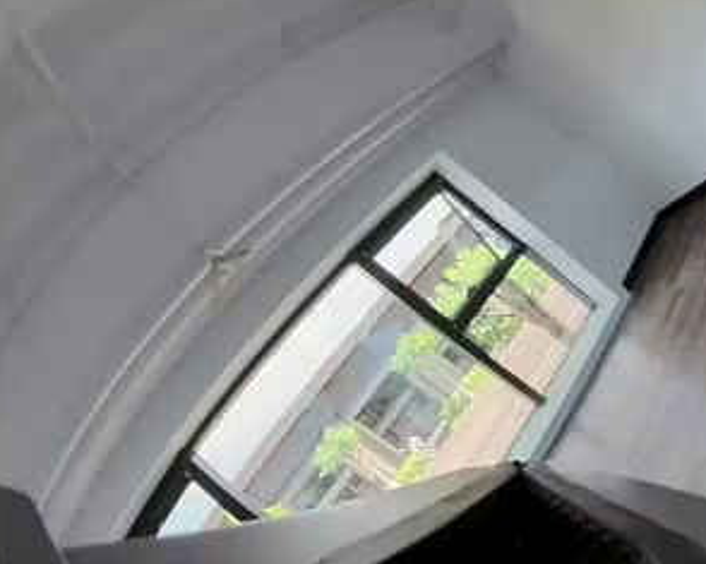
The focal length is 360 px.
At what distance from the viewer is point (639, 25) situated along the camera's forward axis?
56.55 inches

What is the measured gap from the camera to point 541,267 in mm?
2439

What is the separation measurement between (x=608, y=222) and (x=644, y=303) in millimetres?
772

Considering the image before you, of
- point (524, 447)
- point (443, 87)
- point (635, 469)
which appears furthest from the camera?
point (443, 87)

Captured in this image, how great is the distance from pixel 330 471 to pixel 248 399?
2.150 ft

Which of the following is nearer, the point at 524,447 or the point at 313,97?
the point at 524,447

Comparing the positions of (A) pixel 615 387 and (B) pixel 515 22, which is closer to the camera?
(A) pixel 615 387

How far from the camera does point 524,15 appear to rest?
2028 mm

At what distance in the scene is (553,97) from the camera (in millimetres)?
2306

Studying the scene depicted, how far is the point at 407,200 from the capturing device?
2.660 meters

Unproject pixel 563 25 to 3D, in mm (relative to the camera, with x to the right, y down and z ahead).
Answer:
(1234, -1800, 1856)

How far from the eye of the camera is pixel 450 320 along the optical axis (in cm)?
239.4

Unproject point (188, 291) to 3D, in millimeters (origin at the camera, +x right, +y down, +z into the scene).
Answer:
(-923, 51, 2157)

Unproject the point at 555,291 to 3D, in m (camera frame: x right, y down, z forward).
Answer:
(1.499, 0.076, 2.430)

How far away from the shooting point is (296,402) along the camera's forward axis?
7.601 feet

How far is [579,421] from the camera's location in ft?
5.643

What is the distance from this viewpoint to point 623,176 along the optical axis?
7.447ft

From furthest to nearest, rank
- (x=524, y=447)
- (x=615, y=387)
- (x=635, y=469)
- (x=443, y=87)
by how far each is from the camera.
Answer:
1. (x=443, y=87)
2. (x=524, y=447)
3. (x=615, y=387)
4. (x=635, y=469)

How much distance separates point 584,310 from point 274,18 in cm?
314.2

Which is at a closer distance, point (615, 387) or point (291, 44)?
point (615, 387)

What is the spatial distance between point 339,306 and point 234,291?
65.8cm

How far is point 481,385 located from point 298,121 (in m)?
2.184

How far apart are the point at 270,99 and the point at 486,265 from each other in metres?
1.987
